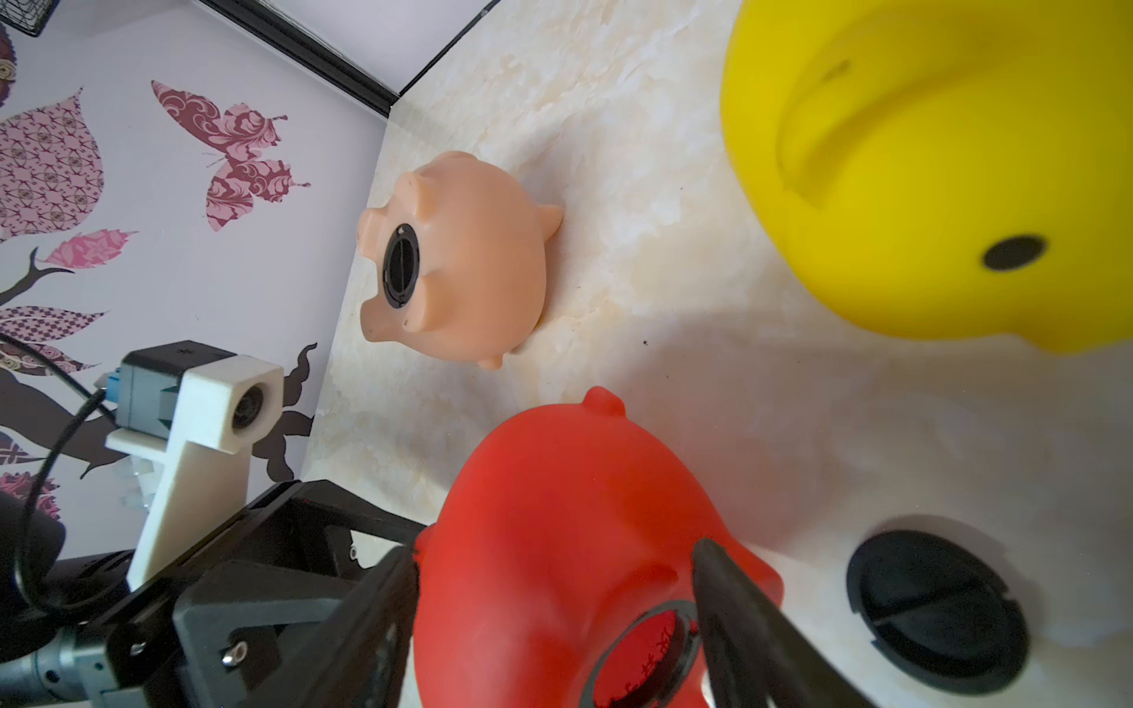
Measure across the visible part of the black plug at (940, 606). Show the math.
Actual span ≈ 3.7 cm
Endpoints: (897, 667), (977, 557)
Apparent span = √((977 - 897)² + (667 - 557)²) = 136 px
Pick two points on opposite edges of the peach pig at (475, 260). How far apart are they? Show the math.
Actual span ≈ 11.6 cm
Endpoints: (357, 236), (547, 276)
Apparent span = √((547 - 357)² + (276 - 236)²) = 194 px
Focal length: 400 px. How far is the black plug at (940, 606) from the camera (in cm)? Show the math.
Depth = focal length × actual span / apparent span = 400 × 3.7 / 136 = 10.9 cm
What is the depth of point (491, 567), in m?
0.106
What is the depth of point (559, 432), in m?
0.135
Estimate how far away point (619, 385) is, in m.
0.216
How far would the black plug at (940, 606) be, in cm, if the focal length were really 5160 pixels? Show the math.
Depth = focal length × actual span / apparent span = 5160 × 3.7 / 136 = 140.4 cm
